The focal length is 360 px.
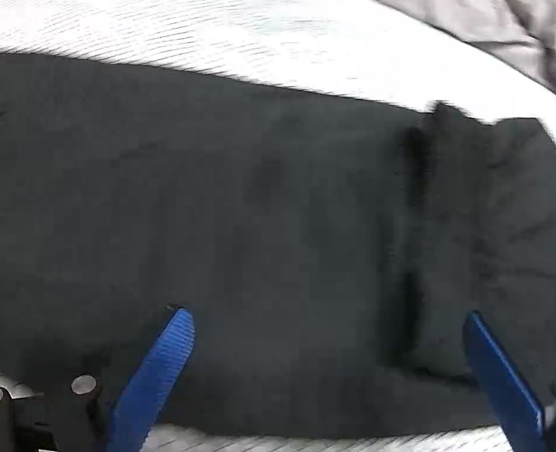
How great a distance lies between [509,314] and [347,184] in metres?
0.154

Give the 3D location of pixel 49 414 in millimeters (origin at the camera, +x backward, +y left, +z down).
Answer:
(-64, 55, 43)

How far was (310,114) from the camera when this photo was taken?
0.286 metres

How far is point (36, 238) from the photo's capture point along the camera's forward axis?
176 millimetres

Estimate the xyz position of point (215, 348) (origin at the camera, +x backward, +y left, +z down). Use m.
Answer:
(-0.171, 0.032, 0.060)

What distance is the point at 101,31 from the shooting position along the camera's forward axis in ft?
1.017

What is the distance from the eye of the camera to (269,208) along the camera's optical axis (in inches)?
8.87

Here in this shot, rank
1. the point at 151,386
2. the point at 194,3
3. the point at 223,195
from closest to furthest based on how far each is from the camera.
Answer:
the point at 151,386
the point at 223,195
the point at 194,3

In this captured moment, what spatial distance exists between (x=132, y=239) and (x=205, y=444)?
0.114m

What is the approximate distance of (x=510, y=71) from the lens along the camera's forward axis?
0.569 metres

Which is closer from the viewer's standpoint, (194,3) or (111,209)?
(111,209)

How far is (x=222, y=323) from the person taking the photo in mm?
179

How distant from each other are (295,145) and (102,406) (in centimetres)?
22.2

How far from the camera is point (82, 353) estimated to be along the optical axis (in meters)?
0.153

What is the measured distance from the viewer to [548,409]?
0.185 ft

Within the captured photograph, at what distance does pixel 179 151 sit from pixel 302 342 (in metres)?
0.145

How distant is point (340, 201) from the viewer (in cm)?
24.0

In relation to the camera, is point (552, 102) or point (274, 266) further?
point (552, 102)

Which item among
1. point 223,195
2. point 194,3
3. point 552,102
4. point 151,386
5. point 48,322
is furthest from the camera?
point 552,102

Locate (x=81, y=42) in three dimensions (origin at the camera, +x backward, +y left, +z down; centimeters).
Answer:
(-29.2, 20.2, -17.7)

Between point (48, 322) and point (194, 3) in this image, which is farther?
point (194, 3)

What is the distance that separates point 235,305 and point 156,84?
192 mm

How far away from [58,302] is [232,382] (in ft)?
0.324
